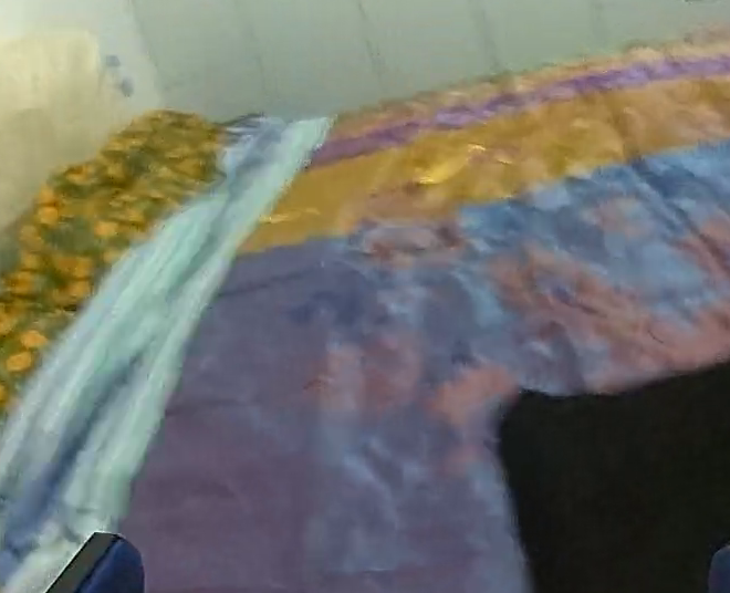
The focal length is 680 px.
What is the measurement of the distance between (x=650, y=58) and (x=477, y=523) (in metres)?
1.351

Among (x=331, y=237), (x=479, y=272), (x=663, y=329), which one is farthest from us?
(x=331, y=237)

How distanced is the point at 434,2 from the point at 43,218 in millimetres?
1565

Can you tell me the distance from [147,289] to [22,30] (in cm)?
116.7

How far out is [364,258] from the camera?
953mm

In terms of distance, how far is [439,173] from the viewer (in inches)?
46.06

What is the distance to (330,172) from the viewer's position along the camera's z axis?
136.0cm

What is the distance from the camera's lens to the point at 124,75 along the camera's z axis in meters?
2.160

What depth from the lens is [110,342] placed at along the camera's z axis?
2.825 ft

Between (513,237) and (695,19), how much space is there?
5.808ft

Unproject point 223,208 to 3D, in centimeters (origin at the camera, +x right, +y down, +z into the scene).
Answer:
(-26.7, -16.8, 126.7)

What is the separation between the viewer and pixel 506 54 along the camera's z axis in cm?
224.1

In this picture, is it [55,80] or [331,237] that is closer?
[331,237]

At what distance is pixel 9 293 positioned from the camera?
105.7cm

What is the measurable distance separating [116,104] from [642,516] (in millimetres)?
1642

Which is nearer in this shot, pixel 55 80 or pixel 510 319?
pixel 510 319

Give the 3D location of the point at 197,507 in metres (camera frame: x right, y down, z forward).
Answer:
(-0.161, 0.197, 0.611)

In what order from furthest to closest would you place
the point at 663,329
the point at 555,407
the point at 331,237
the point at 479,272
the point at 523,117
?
the point at 523,117
the point at 331,237
the point at 479,272
the point at 663,329
the point at 555,407

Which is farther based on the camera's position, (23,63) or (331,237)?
(23,63)

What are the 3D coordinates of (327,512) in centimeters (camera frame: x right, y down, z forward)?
(-3.3, 18.2, 55.5)

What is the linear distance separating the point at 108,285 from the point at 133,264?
0.204 ft

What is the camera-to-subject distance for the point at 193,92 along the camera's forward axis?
2.445 metres

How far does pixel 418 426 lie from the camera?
2.012 feet
